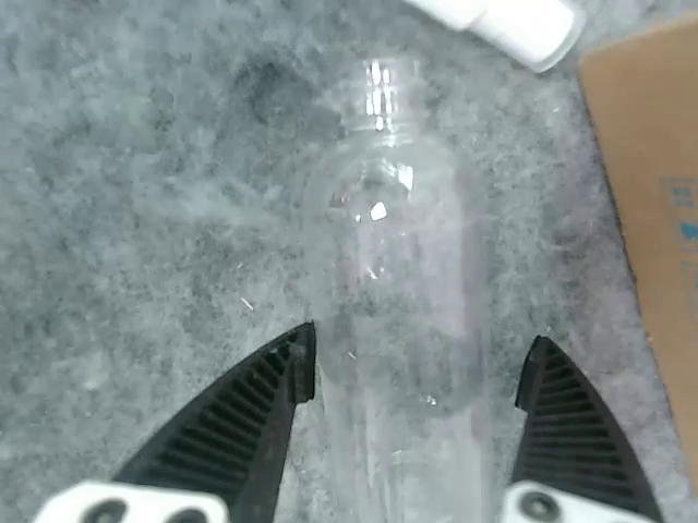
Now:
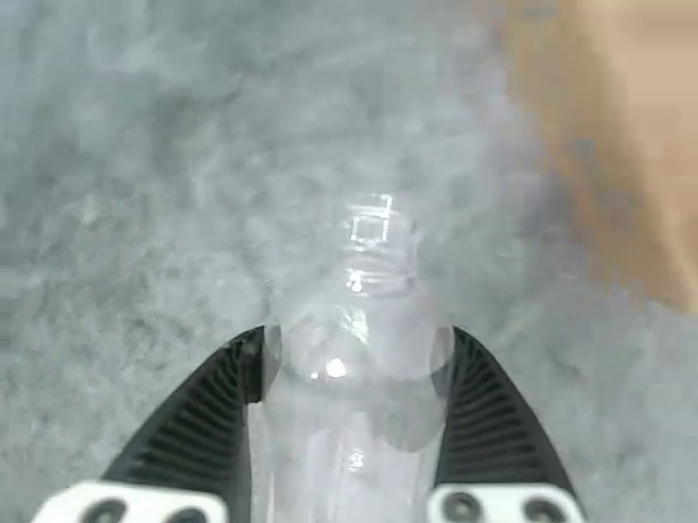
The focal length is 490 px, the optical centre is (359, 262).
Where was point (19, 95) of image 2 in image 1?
[26, 214]
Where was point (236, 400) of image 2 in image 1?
on the gripper
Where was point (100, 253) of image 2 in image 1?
[95, 422]
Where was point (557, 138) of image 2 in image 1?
[678, 351]
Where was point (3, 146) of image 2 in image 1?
out of view
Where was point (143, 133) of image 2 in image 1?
[181, 281]
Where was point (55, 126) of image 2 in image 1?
[67, 260]
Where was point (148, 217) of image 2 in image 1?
[167, 383]
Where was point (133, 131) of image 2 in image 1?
[169, 277]
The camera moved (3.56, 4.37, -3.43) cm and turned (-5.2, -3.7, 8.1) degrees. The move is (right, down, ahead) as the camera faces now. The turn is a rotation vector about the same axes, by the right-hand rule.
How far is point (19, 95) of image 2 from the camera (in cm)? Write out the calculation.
Match in image 1: (26, 214)
Lens distortion: small
Without the rotation = (26, 214) rotated by (5.2, 3.7, -8.1) degrees = (61, 216)
Shift in y = 216 − 95 = 121 px
Pixels from centre = 216 − 262 = -46 px
Depth = (focal length × move down − pixels from centre × move ahead) ÷ shift = (490 × 4.37 − (-46) × (-3.43)) ÷ 121 = (2141.3 − 157.78) ÷ 121 = 1983.52 ÷ 121 = 16.4 cm
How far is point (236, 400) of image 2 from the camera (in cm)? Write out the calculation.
Match in image 1: it moves with the camera, so can't triangulate
Depth ≈ 10.2 cm
